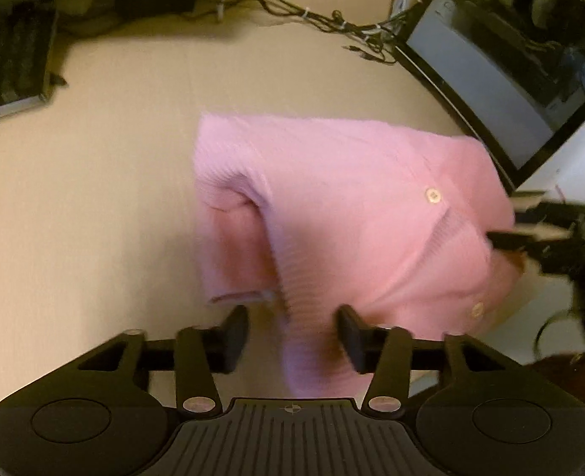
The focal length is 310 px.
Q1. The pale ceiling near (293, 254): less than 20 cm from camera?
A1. pale ceiling not visible

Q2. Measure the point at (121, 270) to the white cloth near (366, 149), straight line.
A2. no white cloth in this image

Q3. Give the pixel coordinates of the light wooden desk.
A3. (80, 220)

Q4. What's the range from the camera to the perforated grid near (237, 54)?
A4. no perforated grid in this image

